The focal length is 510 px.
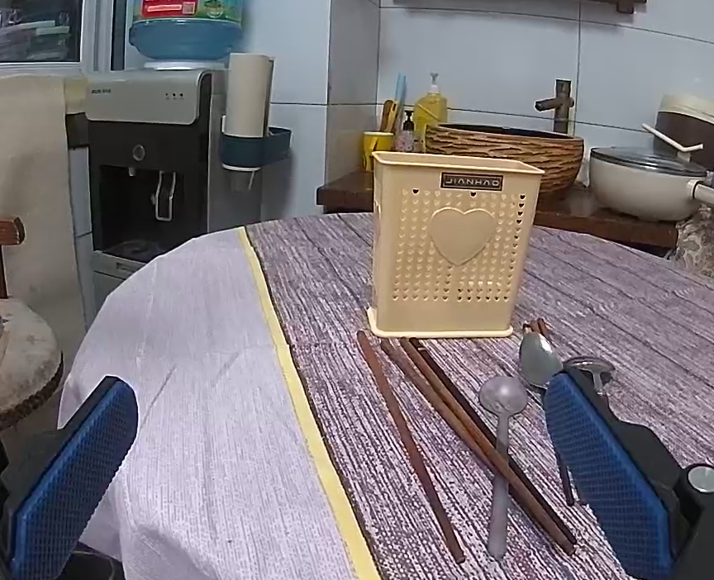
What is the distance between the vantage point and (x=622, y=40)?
45.16 inches

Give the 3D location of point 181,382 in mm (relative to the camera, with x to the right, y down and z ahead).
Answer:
(-126, 69, 350)

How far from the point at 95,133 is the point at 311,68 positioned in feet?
1.652

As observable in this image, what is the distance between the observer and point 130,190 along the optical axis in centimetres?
100.7

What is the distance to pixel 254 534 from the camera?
0.753 feet

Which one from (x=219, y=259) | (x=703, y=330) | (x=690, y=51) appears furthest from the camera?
(x=690, y=51)

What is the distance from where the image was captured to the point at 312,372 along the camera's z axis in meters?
0.379

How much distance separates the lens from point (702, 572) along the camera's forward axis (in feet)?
0.160

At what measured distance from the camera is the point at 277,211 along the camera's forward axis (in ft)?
3.944

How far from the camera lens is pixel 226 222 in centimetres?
104.8

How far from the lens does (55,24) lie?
87.7cm

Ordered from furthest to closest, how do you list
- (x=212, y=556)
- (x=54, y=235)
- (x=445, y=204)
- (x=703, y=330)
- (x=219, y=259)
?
(x=54, y=235)
(x=219, y=259)
(x=703, y=330)
(x=445, y=204)
(x=212, y=556)

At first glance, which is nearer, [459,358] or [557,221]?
[459,358]

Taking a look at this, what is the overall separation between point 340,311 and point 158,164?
0.651 m

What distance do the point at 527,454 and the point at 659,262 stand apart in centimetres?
54.0

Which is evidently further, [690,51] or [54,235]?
[690,51]

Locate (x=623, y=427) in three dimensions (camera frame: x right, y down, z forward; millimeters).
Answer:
(51, 28, 86)

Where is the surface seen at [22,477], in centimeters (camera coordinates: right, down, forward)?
(-5.7, 3.5, 7.0)

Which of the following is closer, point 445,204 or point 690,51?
point 445,204

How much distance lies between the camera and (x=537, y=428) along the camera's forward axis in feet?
1.055

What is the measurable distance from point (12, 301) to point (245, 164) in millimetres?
511

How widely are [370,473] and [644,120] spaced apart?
4.437 feet

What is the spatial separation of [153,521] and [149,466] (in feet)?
0.140
